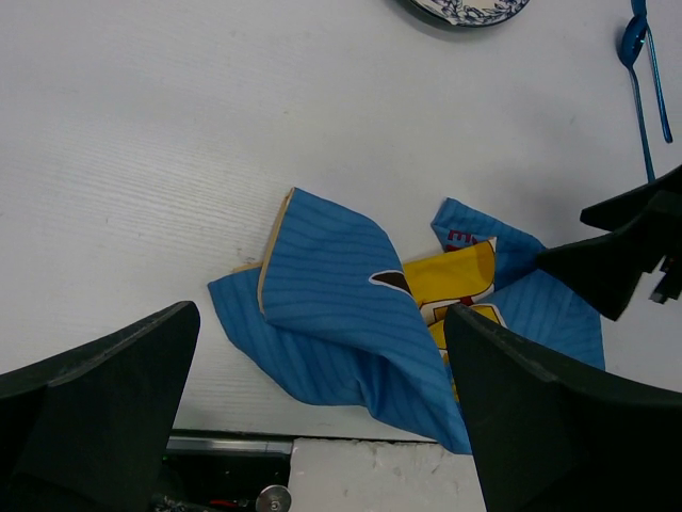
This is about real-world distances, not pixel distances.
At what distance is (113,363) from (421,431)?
23.1cm

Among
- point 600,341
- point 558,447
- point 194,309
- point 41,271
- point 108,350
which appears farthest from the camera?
point 600,341

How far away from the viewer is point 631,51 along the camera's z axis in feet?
1.575

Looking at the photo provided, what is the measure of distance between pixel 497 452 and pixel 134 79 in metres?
0.335

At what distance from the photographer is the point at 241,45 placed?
1.099 ft

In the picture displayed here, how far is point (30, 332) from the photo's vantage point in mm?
282

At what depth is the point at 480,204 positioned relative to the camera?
16.23 inches

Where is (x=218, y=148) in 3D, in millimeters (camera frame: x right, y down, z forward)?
(-92, -89, 326)

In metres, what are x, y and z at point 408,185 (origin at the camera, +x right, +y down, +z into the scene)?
(0.067, -0.071, 0.385)

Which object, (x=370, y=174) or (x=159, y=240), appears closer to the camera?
(x=159, y=240)

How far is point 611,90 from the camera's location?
0.480 metres

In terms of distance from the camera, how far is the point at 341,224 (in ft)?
1.127

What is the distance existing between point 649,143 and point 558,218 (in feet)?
0.582

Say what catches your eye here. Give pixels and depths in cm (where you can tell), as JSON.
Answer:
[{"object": "cloth", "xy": [341, 299], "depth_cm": 29.9}, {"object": "plate", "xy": [464, 9]}]

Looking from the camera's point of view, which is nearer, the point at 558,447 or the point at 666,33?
the point at 558,447

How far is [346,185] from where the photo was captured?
14.21 inches

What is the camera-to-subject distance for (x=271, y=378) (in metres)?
0.336

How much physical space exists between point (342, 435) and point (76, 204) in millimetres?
276
